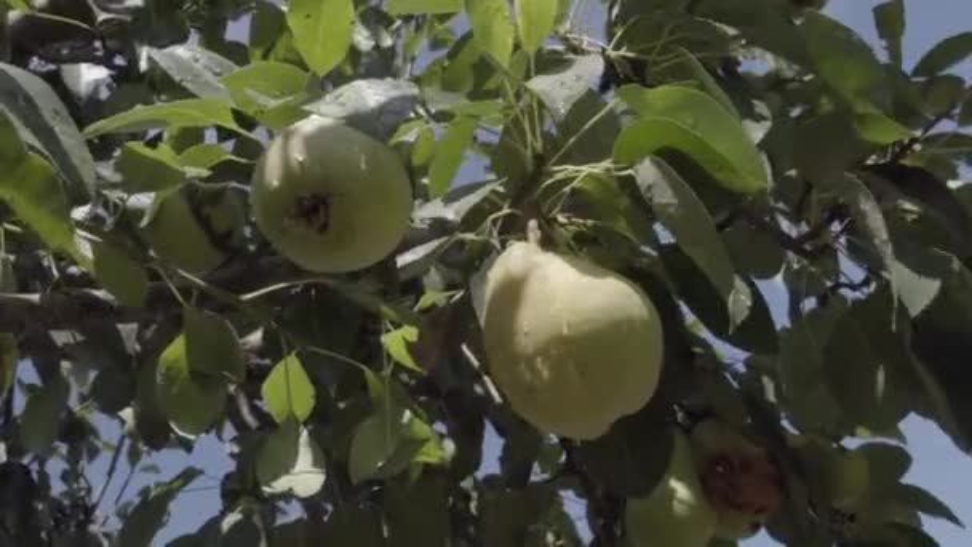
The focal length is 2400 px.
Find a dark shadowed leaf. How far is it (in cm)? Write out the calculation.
Position in the image: (689, 226)
Opposite edges: (645, 160), (744, 317)
Size in the image = sqrt((744 - 645)^2 + (317 - 160)^2) = 186 px
Actual size ≈ 7.2 cm
Distance = focal length * actual size / size in the image = 2400 * 7.2 / 186 = 92.9 cm
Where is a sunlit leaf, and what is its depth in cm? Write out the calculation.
Position in the image: (167, 117)
Opposite edges: (85, 128), (231, 111)
Size in the image = sqrt((231 - 85)^2 + (128 - 111)^2) = 147 px
Actual size ≈ 5.9 cm
Distance = focal length * actual size / size in the image = 2400 * 5.9 / 147 = 96.3 cm
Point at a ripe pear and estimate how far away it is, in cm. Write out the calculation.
Position in the image: (568, 341)
Opposite edges: (497, 258), (630, 413)
Size in the image = sqrt((630 - 497)^2 + (413 - 258)^2) = 204 px
Actual size ≈ 7.9 cm
Distance = focal length * actual size / size in the image = 2400 * 7.9 / 204 = 92.9 cm
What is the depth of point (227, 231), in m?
1.147
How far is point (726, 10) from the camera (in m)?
1.145
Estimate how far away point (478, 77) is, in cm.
111.5
